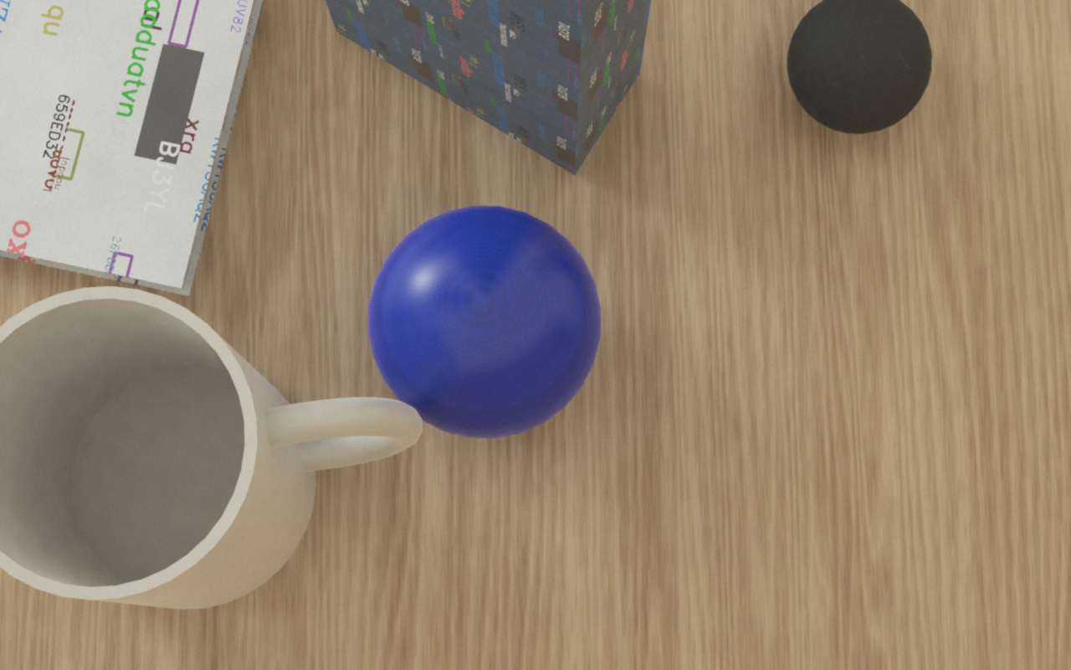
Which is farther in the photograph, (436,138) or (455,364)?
(436,138)

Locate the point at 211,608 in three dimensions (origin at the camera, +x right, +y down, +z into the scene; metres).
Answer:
(-0.096, 0.081, 0.556)

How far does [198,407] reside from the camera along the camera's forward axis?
561 mm

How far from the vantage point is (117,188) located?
1.849 ft

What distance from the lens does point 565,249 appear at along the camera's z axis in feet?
1.71

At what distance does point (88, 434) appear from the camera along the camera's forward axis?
22.06 inches

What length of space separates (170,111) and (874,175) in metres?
0.22

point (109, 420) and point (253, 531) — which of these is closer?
point (253, 531)

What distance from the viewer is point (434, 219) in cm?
52.6

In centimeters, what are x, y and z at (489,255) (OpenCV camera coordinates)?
(-1.2, -2.2, 50.7)

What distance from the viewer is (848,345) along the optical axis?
0.57 metres

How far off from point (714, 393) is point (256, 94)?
169 millimetres

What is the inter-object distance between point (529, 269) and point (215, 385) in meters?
0.11

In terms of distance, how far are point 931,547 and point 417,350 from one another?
0.17m

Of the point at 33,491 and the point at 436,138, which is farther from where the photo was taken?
the point at 436,138

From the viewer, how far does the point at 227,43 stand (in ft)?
1.87

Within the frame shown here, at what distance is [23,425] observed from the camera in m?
0.50
